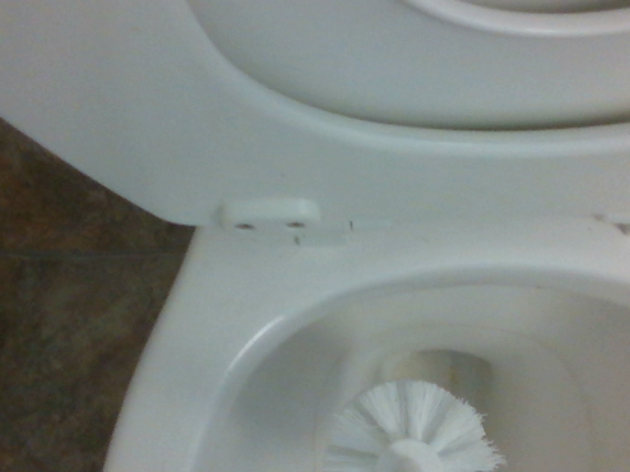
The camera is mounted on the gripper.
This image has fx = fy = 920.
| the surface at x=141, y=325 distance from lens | 0.81 meters |
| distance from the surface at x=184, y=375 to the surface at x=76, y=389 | 0.43 meters |
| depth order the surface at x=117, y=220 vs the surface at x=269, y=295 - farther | the surface at x=117, y=220 |
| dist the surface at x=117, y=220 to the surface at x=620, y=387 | 0.47 meters |
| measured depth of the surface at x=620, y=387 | 0.52 meters |
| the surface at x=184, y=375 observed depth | 0.41 meters |
